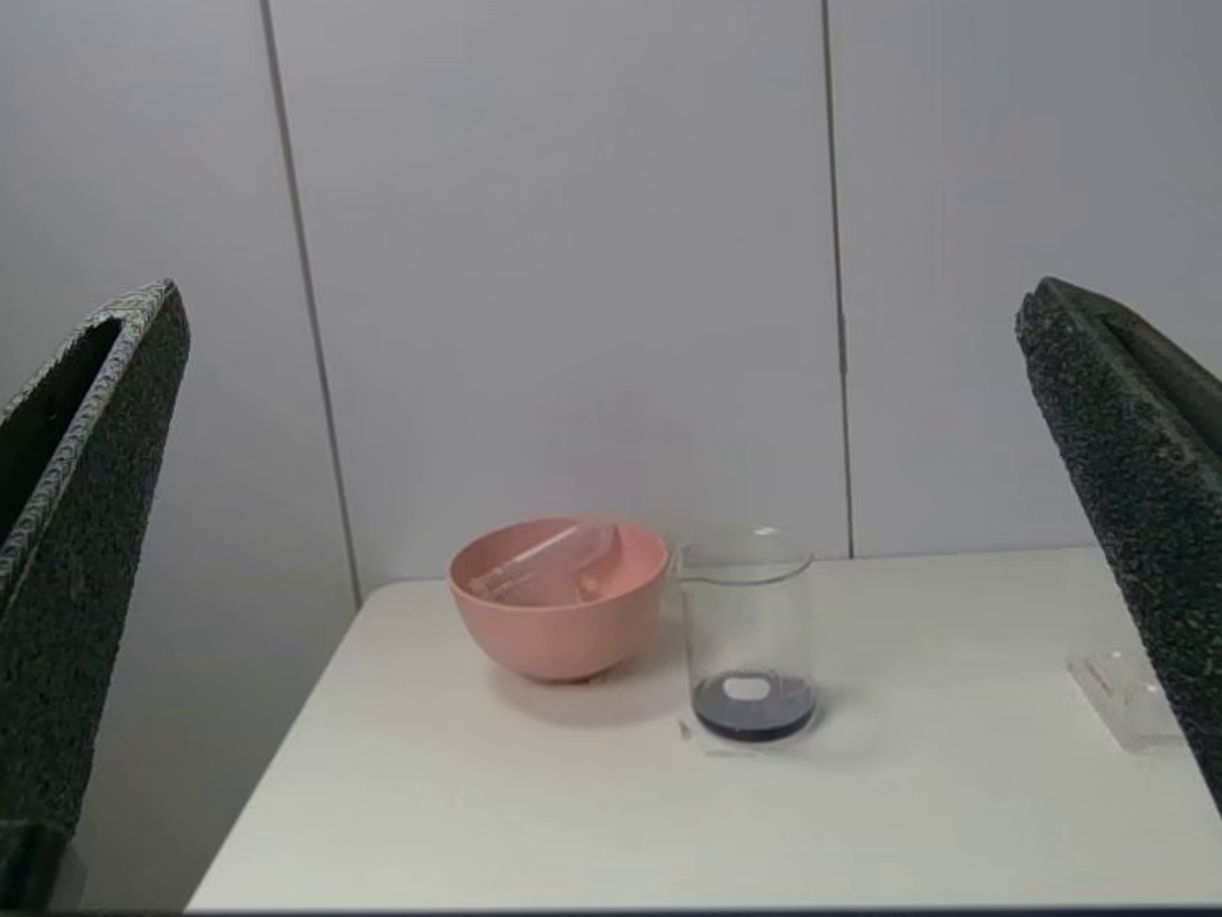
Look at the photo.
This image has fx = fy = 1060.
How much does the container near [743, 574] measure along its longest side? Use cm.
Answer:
12 cm
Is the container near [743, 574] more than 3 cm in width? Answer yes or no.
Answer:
yes
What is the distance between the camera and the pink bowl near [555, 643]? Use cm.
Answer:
66 cm
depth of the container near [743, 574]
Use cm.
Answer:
65 cm
